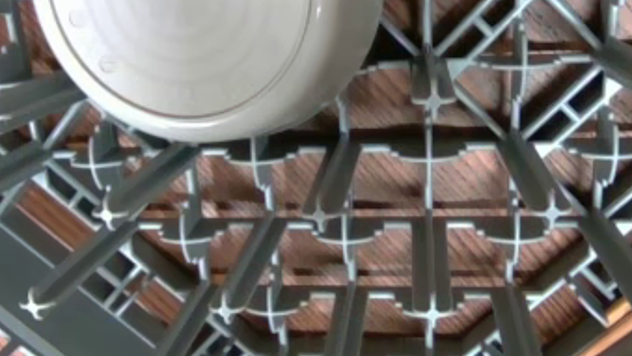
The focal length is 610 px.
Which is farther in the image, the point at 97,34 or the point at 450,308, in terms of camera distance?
the point at 450,308

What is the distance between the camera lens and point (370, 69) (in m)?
0.260

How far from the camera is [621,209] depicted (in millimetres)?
264

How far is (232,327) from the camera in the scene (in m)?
0.315

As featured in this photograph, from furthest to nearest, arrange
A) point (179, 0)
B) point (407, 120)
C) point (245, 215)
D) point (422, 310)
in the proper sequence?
point (245, 215)
point (407, 120)
point (422, 310)
point (179, 0)

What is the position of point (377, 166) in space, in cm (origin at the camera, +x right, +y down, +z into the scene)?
(2.9, -0.5, 28.2)

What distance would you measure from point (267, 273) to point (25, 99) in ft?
0.448

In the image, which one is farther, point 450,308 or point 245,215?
point 245,215

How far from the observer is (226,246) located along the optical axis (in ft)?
0.996

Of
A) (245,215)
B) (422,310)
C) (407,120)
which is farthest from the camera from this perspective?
(245,215)

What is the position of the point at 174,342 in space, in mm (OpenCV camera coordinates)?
(-62, 73, 270)

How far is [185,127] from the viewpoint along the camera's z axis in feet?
0.646

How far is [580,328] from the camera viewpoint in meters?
0.286

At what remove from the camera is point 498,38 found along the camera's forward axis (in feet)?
0.817

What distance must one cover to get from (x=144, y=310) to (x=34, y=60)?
138 mm

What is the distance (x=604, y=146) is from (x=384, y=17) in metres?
0.106

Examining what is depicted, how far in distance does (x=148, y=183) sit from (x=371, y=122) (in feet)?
0.333

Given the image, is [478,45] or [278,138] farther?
[278,138]

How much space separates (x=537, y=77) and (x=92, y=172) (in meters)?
0.212

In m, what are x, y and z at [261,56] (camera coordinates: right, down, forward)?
(-0.016, -0.036, 0.183)

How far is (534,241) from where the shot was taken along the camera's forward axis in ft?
0.825

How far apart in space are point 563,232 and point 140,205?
185mm

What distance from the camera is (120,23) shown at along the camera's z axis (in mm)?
188
